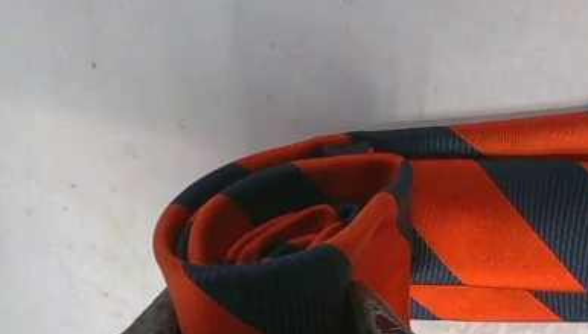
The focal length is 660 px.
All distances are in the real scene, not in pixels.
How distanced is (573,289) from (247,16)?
10.9 centimetres

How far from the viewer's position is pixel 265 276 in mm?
105

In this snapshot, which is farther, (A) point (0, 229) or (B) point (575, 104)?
(A) point (0, 229)

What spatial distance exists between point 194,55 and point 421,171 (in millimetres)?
66

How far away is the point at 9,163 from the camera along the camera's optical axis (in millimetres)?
193

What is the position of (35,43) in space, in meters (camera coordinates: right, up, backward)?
(-0.070, 0.033, -0.180)

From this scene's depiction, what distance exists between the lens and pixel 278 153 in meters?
0.16

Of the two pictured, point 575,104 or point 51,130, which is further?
point 51,130

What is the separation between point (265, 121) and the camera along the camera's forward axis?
0.583 ft

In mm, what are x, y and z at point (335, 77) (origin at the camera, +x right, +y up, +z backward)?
(11, 23, -171)

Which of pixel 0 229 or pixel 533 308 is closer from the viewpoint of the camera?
pixel 533 308

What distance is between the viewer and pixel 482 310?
0.18 metres

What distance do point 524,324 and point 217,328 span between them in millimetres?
116

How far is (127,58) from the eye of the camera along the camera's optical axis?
0.18 metres

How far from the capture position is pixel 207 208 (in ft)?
0.45

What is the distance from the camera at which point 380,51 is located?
16.7 centimetres

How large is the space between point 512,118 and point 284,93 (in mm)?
59

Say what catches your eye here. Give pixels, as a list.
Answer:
- striped tie (549, 217)
